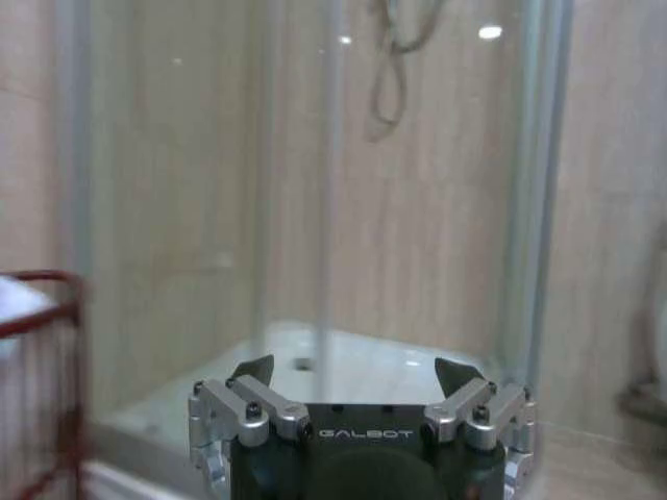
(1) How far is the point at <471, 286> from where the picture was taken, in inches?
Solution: 46.0 in.
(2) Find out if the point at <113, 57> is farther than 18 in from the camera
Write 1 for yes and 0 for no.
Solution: 1
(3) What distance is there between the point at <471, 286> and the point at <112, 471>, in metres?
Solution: 1.057 m.
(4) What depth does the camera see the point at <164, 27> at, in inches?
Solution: 24.5 in.
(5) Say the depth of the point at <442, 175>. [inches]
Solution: 46.7 in.
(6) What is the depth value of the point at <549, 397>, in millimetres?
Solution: 1113 mm.
